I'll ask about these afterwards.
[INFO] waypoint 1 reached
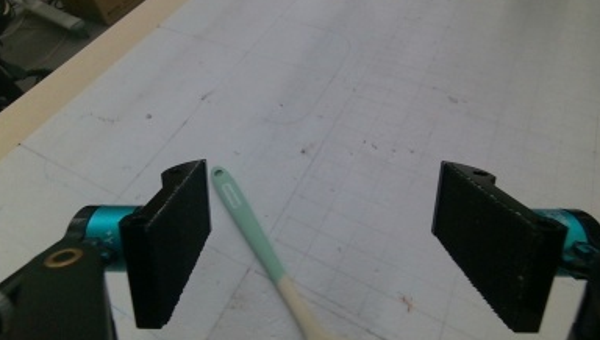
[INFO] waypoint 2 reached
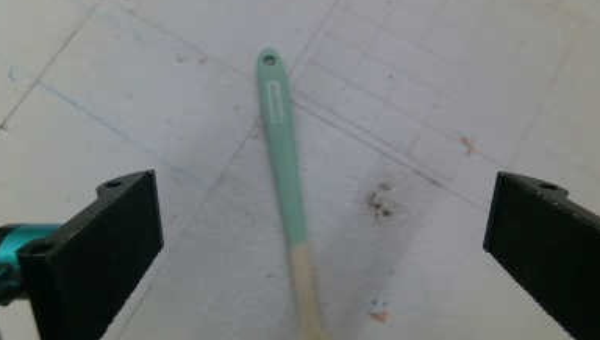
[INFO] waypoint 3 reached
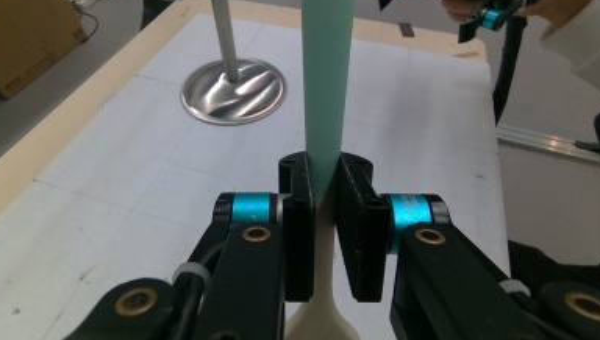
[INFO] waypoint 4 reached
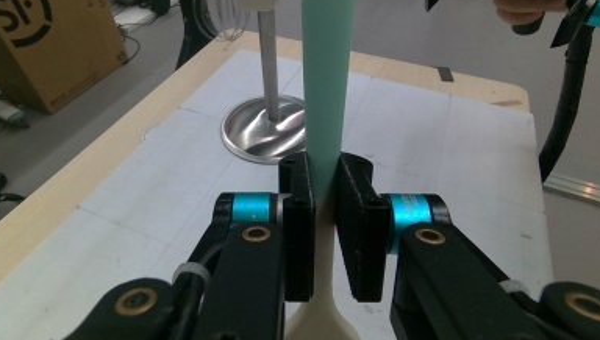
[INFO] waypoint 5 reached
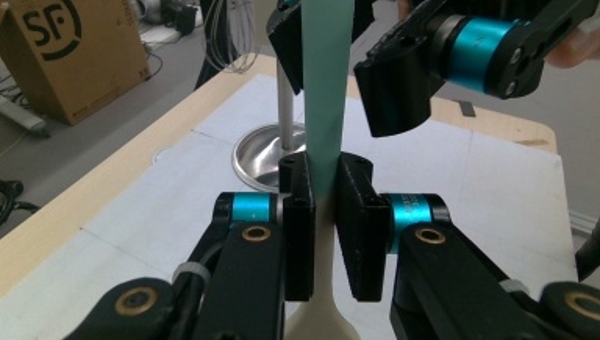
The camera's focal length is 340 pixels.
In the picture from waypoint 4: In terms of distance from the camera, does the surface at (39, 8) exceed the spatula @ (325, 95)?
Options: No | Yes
Yes
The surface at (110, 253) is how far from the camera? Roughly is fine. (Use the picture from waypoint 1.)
3 in.
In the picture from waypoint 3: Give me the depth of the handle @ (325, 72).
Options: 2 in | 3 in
3 in
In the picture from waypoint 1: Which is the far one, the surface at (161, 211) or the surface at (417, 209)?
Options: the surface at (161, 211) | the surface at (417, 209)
the surface at (417, 209)
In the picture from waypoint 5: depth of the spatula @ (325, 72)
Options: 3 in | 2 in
3 in
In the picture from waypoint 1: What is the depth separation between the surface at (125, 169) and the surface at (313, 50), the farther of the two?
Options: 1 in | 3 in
3 in
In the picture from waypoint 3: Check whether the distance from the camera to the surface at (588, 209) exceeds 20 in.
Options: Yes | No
Yes
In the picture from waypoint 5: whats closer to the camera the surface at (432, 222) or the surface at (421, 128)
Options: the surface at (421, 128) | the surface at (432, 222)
the surface at (432, 222)
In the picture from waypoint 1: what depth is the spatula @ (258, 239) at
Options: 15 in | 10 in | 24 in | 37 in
10 in
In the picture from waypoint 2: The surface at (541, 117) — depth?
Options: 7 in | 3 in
7 in
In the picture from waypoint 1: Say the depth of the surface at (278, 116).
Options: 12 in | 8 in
12 in
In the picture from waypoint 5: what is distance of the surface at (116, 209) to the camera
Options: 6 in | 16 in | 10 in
16 in
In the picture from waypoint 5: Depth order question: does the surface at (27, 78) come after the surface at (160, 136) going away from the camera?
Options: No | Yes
Yes
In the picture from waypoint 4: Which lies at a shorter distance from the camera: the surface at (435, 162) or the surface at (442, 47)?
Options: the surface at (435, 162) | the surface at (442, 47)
the surface at (435, 162)
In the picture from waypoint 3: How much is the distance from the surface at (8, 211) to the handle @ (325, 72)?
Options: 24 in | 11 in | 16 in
16 in
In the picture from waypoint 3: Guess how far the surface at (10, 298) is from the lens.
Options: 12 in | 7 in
12 in
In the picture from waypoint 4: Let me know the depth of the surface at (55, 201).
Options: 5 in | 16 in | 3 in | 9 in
16 in
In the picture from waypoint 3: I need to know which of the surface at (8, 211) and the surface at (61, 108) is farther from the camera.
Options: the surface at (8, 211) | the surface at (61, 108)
the surface at (61, 108)
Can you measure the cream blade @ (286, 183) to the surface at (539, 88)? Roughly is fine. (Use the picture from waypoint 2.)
6 in.
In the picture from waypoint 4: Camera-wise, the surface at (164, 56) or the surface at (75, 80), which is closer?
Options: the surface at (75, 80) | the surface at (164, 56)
the surface at (75, 80)
